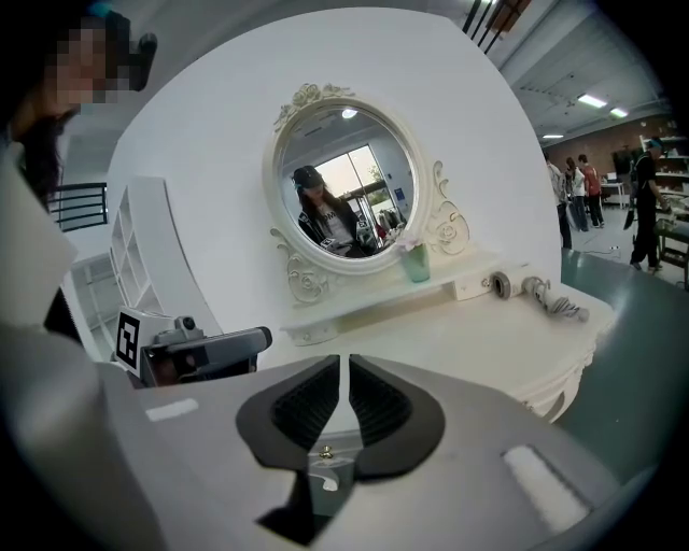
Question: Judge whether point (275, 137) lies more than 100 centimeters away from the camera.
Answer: No

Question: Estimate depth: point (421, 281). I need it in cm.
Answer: ~43.2 centimeters

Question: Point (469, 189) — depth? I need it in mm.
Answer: ~409 millimeters

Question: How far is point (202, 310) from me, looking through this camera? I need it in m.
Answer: ~0.738 meters

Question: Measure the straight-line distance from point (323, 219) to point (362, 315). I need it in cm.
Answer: ~35.3 centimeters

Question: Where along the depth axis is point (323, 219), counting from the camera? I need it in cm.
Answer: ~54.0 centimeters

